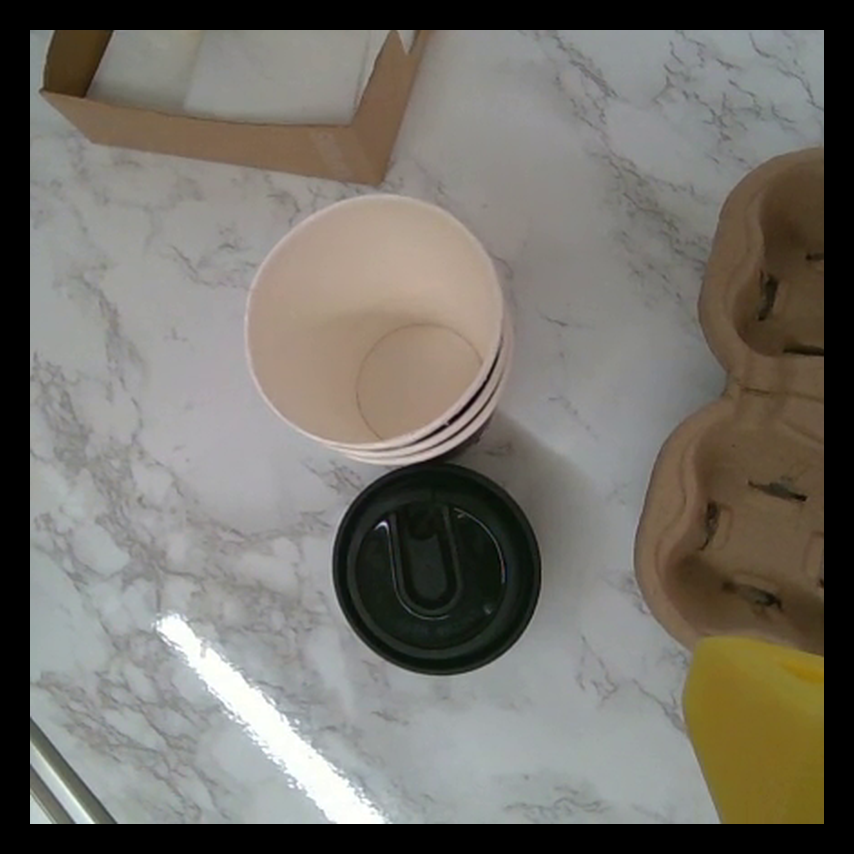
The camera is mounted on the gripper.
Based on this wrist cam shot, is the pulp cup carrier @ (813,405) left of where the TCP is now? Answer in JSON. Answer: {"result": false}
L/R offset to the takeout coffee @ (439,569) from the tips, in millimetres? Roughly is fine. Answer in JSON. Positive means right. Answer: {"right_mm": 42}
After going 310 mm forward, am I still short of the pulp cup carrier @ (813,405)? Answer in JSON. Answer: {"result": false}
